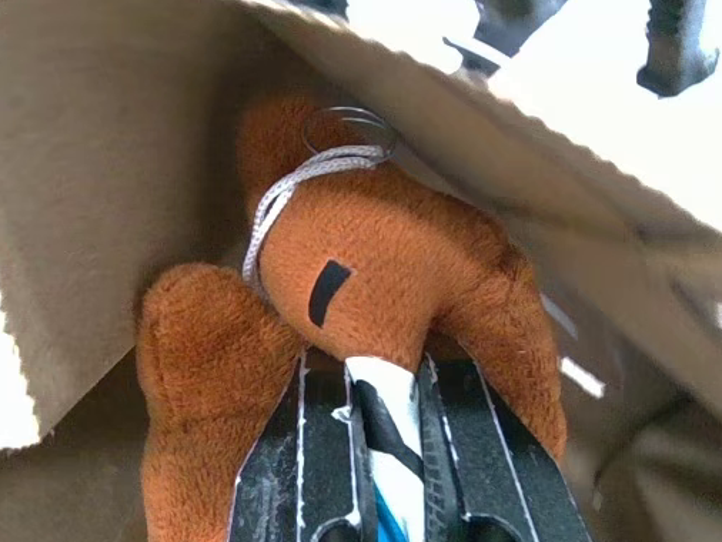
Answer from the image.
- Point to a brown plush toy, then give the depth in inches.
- [370, 274], 3.2 inches
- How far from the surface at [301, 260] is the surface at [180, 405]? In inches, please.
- 1.3 inches.
